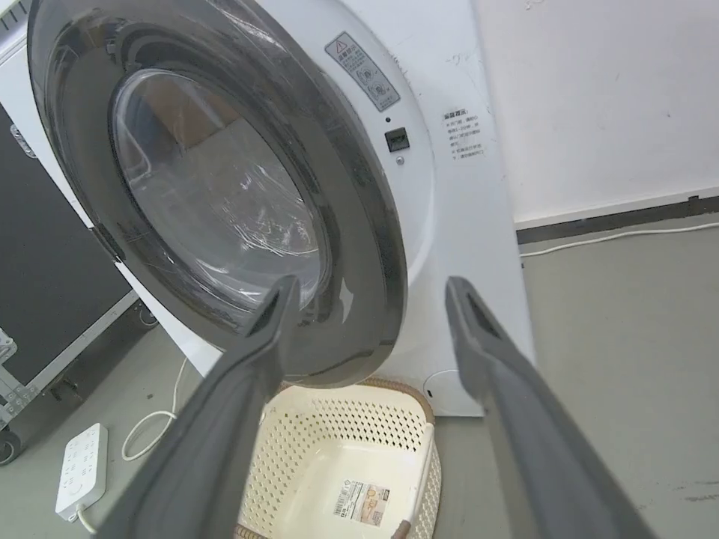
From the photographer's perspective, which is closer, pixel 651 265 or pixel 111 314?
pixel 651 265

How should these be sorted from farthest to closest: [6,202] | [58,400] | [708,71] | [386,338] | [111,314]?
[111,314] → [58,400] → [6,202] → [708,71] → [386,338]

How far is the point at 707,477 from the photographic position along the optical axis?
0.440 metres

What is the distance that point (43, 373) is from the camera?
989mm

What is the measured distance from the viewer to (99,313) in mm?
1164

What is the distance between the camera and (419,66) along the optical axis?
325 mm

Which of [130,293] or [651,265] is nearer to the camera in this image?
[651,265]

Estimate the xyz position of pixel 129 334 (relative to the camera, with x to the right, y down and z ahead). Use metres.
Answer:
(-0.907, 0.255, 1.429)

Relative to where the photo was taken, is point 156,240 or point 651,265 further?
point 651,265

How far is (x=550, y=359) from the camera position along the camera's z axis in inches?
26.40

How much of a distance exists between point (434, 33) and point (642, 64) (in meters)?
0.661

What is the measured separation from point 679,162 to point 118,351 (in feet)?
5.812

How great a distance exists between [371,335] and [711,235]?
867 mm

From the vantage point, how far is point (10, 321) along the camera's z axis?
933mm

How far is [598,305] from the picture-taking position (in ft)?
2.396

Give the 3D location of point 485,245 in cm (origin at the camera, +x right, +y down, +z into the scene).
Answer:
(14.0, -2.7, 41.0)

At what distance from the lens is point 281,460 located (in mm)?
624

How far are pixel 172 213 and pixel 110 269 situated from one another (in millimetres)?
879

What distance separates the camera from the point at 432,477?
470 mm

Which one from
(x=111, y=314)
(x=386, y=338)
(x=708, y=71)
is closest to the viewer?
(x=386, y=338)

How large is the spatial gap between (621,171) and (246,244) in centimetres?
83.0

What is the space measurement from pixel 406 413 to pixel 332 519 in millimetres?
201

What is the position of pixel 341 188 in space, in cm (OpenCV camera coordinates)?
(-1.4, -6.1, 27.4)
